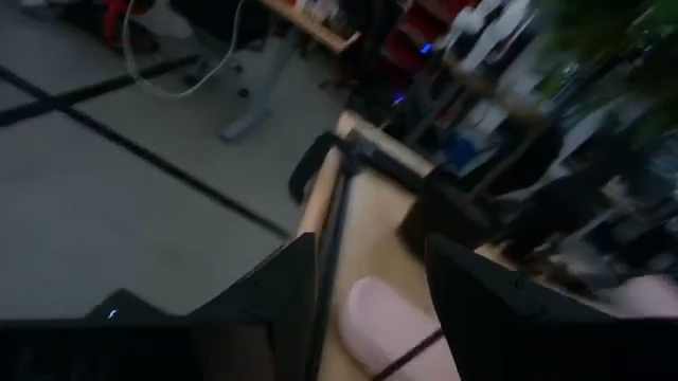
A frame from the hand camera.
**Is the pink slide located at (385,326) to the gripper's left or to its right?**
right

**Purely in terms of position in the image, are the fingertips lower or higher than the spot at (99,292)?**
higher

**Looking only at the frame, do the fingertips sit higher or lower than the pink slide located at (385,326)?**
higher

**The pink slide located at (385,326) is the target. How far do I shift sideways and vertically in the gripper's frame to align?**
right by 0.024 m / down by 0.137 m

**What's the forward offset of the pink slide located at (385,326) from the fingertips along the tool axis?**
0.124 m

